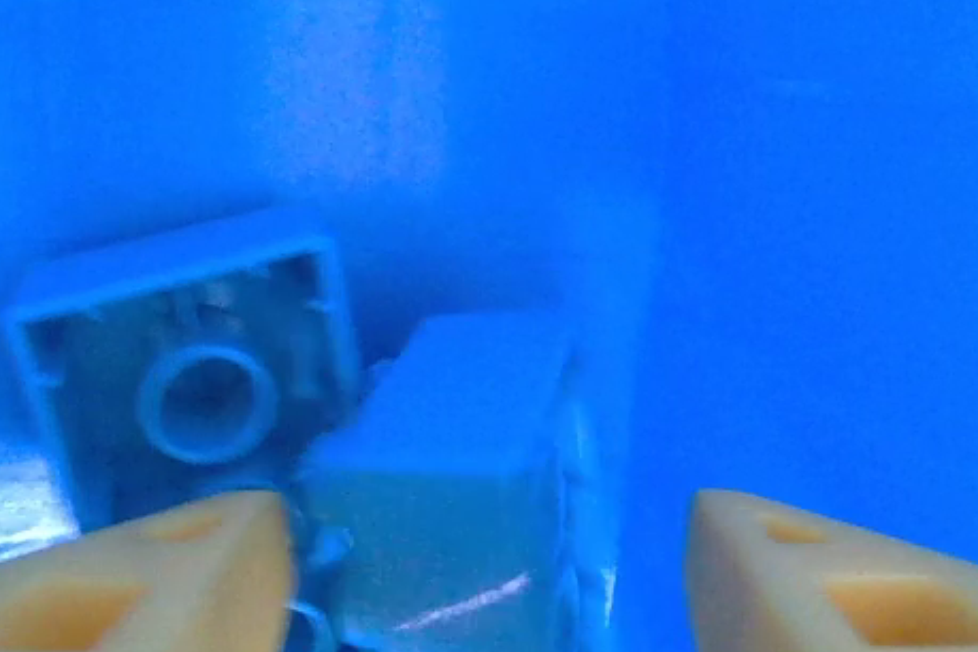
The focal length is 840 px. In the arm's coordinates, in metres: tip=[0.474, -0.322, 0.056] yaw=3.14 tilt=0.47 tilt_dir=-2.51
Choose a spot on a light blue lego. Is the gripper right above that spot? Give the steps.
Light blue lego: pixel (188, 356)
Where the gripper would land: (482, 535)
Error right in the picture ≈ -0.029 m
Error up in the picture ≈ 0.022 m
Picture right, in the arm's axes = (cos(yaw), sin(yaw)) = (cos(3.14), sin(3.14)) = (-1.000, 0.002)
Picture up, in the arm's axes = (-sin(yaw), cos(yaw)) = (-0.002, -1.000)
Move = error right × picture right + error up × picture up = -0.029 × (-1.000, 0.002) + 0.022 × (-0.002, -1.000) = (0.029, -0.022) m
New position = tip + move = (0.474, -0.322) + (0.029, -0.022) = (0.503, -0.344) m
Length of the move = √(0.029² + (-0.022)²) = 0.036 m
Lined up (within 0.02 m)? 0.036 ≥ 0.02, so no
